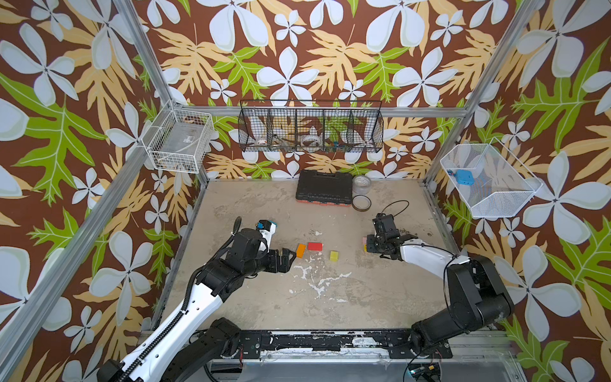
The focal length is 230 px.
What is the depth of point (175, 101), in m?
0.927
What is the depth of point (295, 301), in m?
0.850
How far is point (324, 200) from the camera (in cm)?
108.6
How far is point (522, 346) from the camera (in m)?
0.716
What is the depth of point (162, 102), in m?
0.896
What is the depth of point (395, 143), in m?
1.091
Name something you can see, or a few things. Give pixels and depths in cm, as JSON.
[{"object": "white mesh corner basket", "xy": [492, 184], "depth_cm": 83.1}, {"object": "blue object in basket", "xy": [464, 176], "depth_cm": 87.3}, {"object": "clear glass jar", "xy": [361, 184], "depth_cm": 120.2}, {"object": "black wire basket", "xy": [277, 125], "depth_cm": 99.1}, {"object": "black tool case", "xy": [313, 187], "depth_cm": 114.9}, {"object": "white tape roll in basket", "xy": [308, 139], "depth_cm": 99.8}]
